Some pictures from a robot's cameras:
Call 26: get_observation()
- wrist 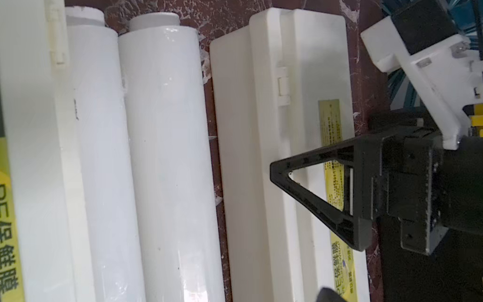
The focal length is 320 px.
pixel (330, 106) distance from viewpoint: 31 cm.
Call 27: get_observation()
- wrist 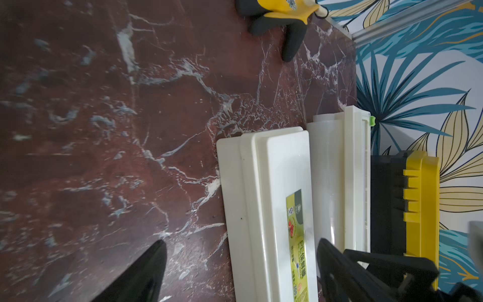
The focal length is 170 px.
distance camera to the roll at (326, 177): 33 cm.
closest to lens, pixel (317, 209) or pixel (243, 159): Pixel (243, 159).
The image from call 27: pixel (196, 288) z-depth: 21 cm.
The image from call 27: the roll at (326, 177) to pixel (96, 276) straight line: 35 cm.
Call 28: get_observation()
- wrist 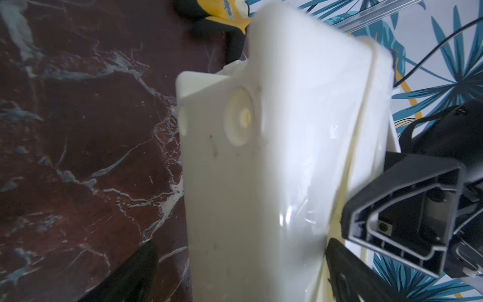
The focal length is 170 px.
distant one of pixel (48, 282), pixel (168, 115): Pixel (168, 115).
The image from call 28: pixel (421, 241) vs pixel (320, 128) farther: Pixel (421, 241).
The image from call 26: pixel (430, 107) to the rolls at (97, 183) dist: 21 cm.
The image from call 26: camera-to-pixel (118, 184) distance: 19 cm.
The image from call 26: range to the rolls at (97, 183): 18 cm.
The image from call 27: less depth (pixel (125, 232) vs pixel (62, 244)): Pixel (62, 244).
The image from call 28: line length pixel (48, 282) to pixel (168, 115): 15 cm.
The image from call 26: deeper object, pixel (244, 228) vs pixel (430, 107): Pixel (244, 228).
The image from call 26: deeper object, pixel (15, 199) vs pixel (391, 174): Pixel (391, 174).
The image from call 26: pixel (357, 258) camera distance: 33 cm.
